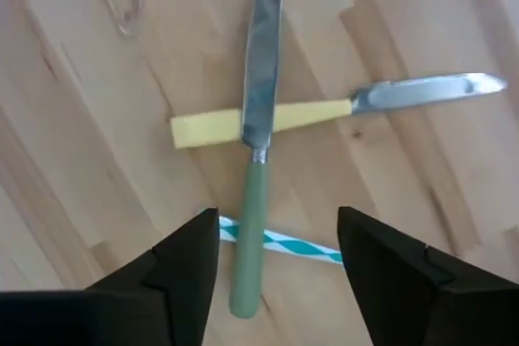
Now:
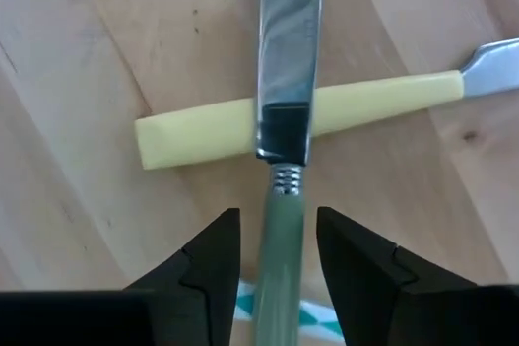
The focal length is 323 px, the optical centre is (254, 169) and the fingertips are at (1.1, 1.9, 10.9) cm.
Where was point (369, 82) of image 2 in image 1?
[303, 102]
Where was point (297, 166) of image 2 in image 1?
[265, 150]
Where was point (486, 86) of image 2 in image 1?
[364, 108]
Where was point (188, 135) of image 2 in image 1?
[203, 128]
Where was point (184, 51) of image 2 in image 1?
[195, 77]
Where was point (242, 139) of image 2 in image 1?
[233, 132]
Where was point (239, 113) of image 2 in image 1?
[231, 118]
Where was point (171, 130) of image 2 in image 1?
[192, 126]
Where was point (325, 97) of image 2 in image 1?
[280, 110]
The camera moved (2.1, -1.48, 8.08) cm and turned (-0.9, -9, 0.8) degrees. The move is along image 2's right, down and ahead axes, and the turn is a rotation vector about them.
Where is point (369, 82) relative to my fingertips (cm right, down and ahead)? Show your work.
In image 1: (303, 102)
Lens distortion: small
Without the rotation = (303, 102) rotated by (0.9, 9, -0.8) degrees = (356, 93)
Parallax in x = 356 - 369 = -13 px
Pixels from centre = 356 - 254 = 102 px
Depth = (focal length * move right - pixels from centre * move ahead) / parallax = (323 * 2.1 - 102 * 8.08) / (-13) = (678.3 - 824.16) / (-13) = -145.86 / (-13) = 11.2 cm
Right of the camera = (x - centre x) * depth / focal length = (369 - 254) * 11.2 / 323 = 4.0 cm
Down from the camera = (y - centre y) * depth / focal length = (82 - 169) * 11.2 / 323 = -3.0 cm
Offset = (right, down, depth) - fingertips = (4.0, -3.0, 11.2) - (1.1, 1.9, 10.9) = (2.9, -4.9, 0.3) cm
Between the fingers? no
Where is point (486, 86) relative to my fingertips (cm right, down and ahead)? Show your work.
In image 1: (364, 108)
Lens distortion: small
Without the rotation = (364, 108) rotated by (0.9, 9, -0.8) degrees = (424, 96)
Parallax in x = 424 - 486 = -62 px
Pixels from centre = 424 - 254 = 170 px
Depth = (focal length * move right - pixels from centre * move ahead) / parallax = (323 * 2.1 - 170 * 8.08) / (-62) = (678.3 - 1373.6) / (-62) = -695.3 / (-62) = 11.2 cm
Right of the camera: about 8.2 cm
Down from the camera: about -2.9 cm
Offset = (right, down, depth) - fingertips = (8.2, -2.9, 11.2) - (1.1, 1.9, 10.9) = (7.1, -4.8, 0.3) cm
Between the fingers? no
